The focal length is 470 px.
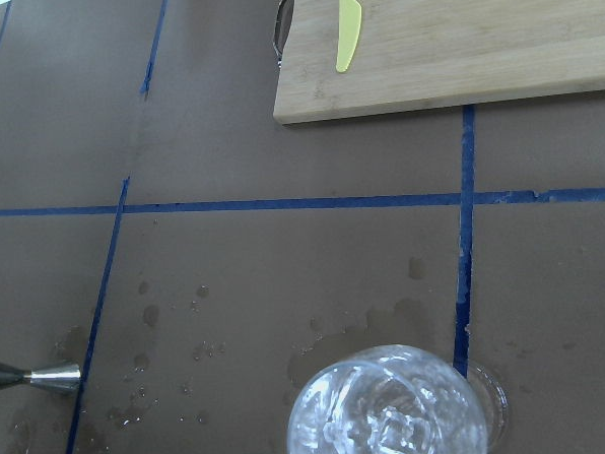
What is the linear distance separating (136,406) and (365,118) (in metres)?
0.367

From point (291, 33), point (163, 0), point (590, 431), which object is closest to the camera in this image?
point (590, 431)

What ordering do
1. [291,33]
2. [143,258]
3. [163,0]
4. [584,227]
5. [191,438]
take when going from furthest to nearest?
[163,0]
[143,258]
[291,33]
[191,438]
[584,227]

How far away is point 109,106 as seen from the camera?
632mm

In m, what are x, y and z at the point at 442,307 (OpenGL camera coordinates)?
(0.109, -0.063, -0.365)

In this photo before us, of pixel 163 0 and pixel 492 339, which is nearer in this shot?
pixel 492 339

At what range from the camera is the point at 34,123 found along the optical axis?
0.708m

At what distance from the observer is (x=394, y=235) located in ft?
1.307

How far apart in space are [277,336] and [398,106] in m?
0.233

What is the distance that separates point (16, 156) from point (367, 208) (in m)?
0.572

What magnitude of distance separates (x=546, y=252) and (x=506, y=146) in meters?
0.091

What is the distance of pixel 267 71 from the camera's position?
515 millimetres

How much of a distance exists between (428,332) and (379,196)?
0.406 feet

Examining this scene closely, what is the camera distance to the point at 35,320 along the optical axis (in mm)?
588

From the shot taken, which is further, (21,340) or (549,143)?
(21,340)

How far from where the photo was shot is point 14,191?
684mm

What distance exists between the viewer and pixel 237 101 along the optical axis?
52.5cm

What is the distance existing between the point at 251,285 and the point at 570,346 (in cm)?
27.0

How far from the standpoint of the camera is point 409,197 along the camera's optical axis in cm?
40.1

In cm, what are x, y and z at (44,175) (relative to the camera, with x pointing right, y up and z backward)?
(-36.2, 7.3, -66.1)

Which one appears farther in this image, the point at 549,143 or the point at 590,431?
the point at 549,143

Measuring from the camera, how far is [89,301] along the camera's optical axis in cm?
55.1

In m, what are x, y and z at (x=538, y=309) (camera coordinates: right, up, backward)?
(0.169, -0.059, -0.334)
